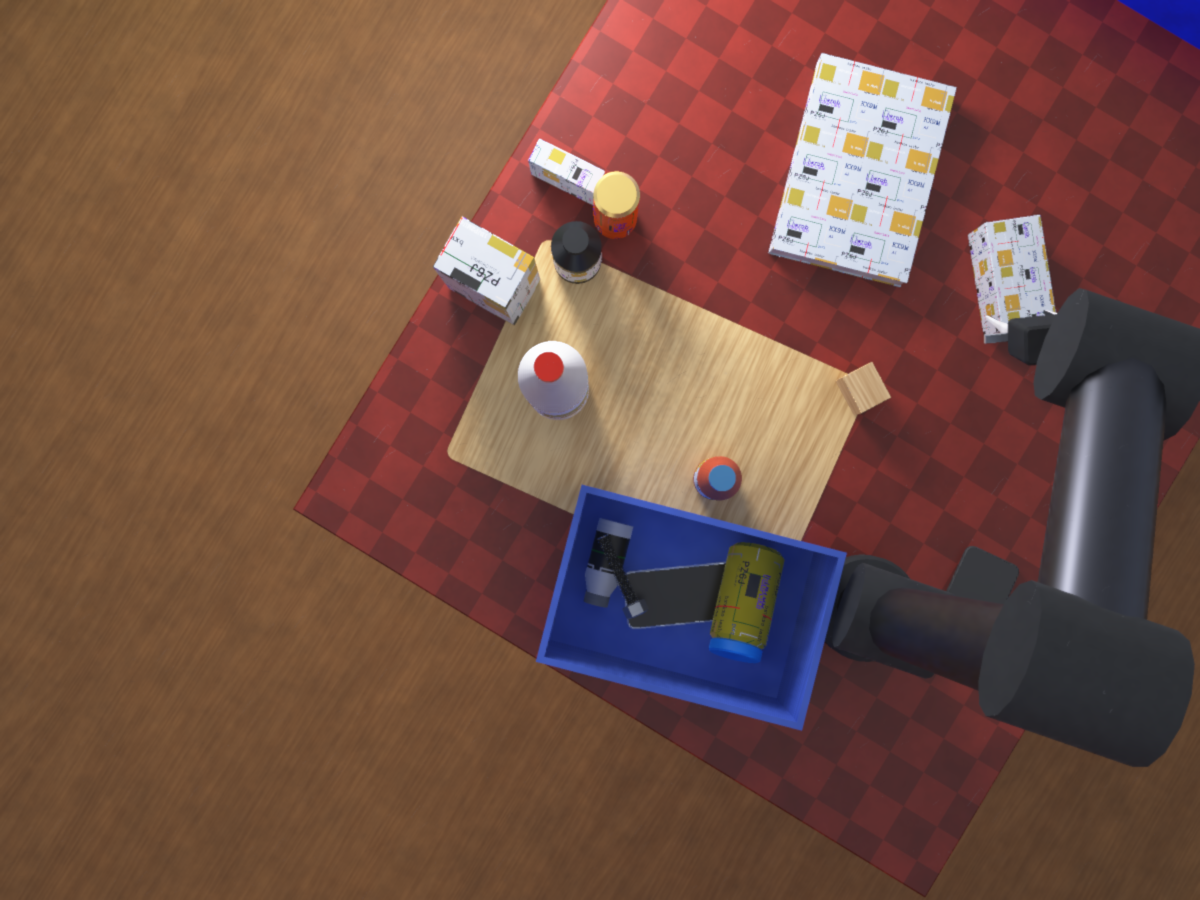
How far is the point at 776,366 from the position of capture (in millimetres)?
1626

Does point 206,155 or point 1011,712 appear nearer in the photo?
point 1011,712

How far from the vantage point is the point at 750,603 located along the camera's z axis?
153.1 centimetres

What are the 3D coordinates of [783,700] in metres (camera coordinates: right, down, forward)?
(0.216, 0.296, 1.561)

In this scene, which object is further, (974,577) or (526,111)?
(526,111)

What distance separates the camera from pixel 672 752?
2.437 meters

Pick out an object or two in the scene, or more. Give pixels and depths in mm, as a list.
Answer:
- box (1011, 270): 1556 mm
- jar (746, 602): 1531 mm

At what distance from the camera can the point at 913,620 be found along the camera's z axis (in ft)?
4.002

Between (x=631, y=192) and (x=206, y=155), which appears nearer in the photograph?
(x=631, y=192)

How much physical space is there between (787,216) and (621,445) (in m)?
0.342

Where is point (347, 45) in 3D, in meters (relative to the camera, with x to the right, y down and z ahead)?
(-0.473, -0.757, 2.478)

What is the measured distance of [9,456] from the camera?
8.051 feet

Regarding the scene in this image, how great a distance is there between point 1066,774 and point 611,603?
124.8 cm

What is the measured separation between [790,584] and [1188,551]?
1195 mm

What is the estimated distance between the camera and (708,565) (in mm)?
1608

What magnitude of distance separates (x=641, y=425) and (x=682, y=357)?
0.321 ft

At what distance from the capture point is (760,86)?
1638 millimetres

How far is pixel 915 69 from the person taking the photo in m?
1.639
